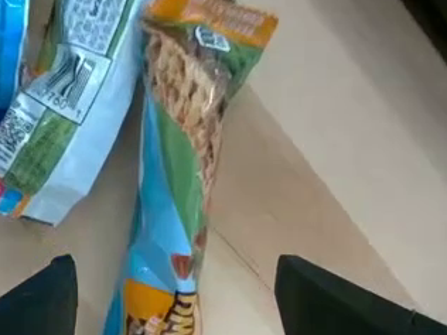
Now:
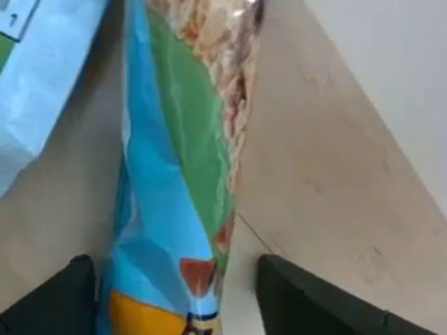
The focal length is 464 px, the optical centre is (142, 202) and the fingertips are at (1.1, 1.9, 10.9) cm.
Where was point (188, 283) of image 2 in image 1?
[175, 271]
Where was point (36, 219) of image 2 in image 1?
[80, 240]
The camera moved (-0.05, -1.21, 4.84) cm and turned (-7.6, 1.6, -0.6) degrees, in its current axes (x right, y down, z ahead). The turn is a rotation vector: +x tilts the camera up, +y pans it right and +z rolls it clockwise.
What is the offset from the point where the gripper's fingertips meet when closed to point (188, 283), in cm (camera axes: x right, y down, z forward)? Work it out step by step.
Match in image 1: (175, 271)
Lens distortion: small
Corrected for the turn = (175, 271) rotated by (7.6, -1.6, 0.6) degrees = (161, 209)
Parallax in y = 209 - 283 = -74 px
Pixels from centre = 209 - 202 = 7 px
Depth = (focal length · move down - pixels from centre · move ahead) / parallax = (464 · (-1.21) - 7 · 4.84) / (-74) = (-561.44 - 33.88) / (-74) = -595.32 / (-74) = 8.0 cm
Right of the camera = (x - centre x) · depth / focal length = (188 - 142) · 8.0 / 464 = 0.8 cm
Down from the camera = (y - centre y) · depth / focal length = (283 - 202) · 8.0 / 464 = 1.4 cm
Offset = (right, down, depth) - fingertips = (0.8, 1.4, 8.0) - (1.1, 1.9, 10.9) = (-0.3, -0.5, -2.9) cm
Would the fingertips close on that exact spot? maybe
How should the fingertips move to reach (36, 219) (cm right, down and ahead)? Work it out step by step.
Match in image 1: (80, 240)
Lens distortion: small
Corrected for the turn = (80, 240) rotated by (7.6, -1.6, 0.6) degrees = (67, 178)
Parallax in y = 178 - 219 = -41 px
Pixels from centre = 178 - 202 = -24 px
Depth = (focal length · move down - pixels from centre · move ahead) / parallax = (464 · (-1.21) - (-24) · 4.84) / (-41) = (-561.44 - (-116.16)) / (-41) = -445.28 / (-41) = 10.9 cm
Right of the camera = (x - centre x) · depth / focal length = (36 - 142) · 10.9 / 464 = -2.5 cm
Down from the camera = (y - centre y) · depth / focal length = (219 - 202) · 10.9 / 464 = 0.4 cm
Offset = (right, down, depth) - fingertips = (-2.5, 0.4, 10.9) - (1.1, 1.9, 10.9) = (-3.6, -1.5, 0.0) cm
Would the fingertips close on that exact spot? maybe
